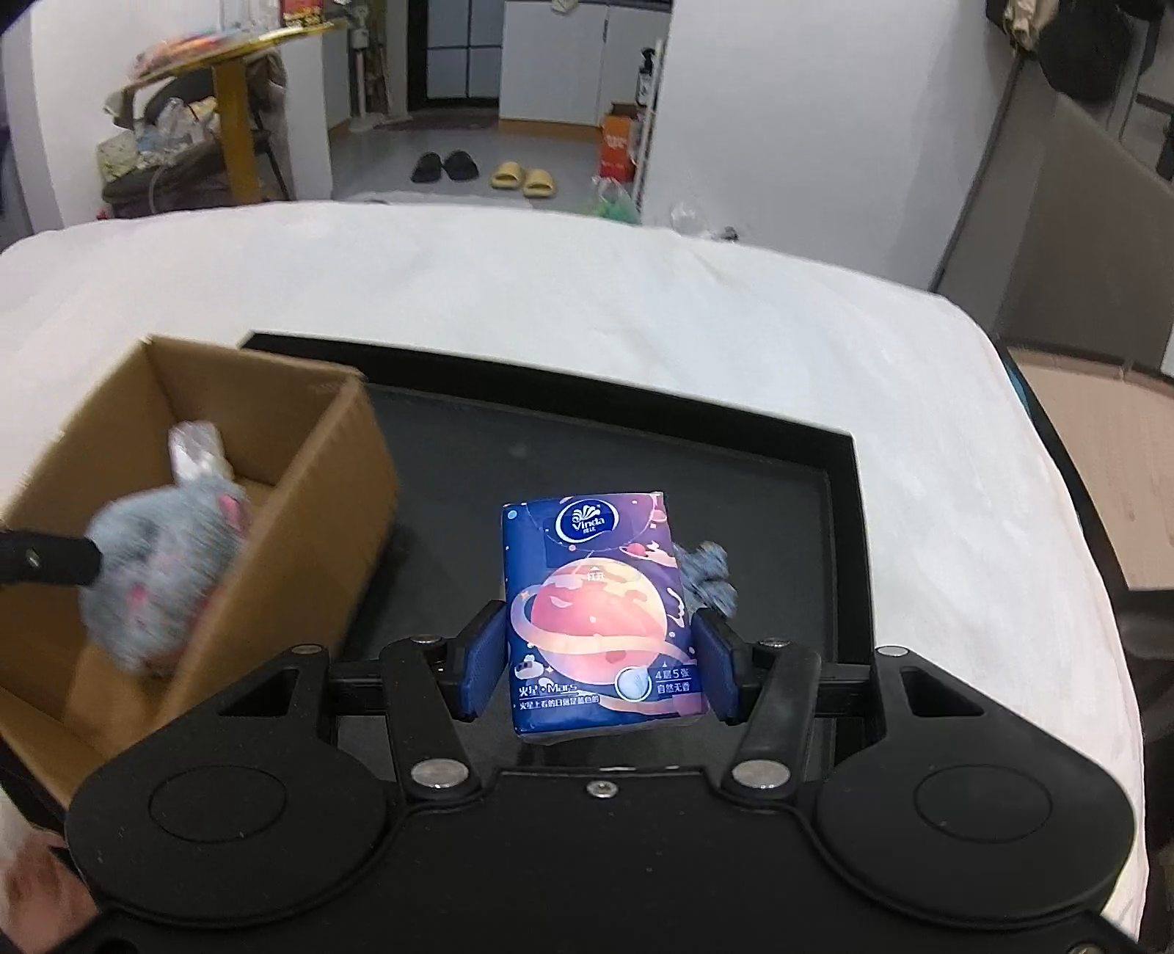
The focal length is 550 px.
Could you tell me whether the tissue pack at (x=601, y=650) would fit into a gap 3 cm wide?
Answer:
nope
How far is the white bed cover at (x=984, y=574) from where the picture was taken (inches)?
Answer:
11.5 in
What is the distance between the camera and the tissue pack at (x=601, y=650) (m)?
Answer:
0.122 m
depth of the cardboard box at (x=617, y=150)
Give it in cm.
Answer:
178.9 cm
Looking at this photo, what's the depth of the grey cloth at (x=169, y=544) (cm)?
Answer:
17.8 cm
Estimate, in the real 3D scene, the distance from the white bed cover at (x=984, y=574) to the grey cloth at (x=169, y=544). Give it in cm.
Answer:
45.1 cm
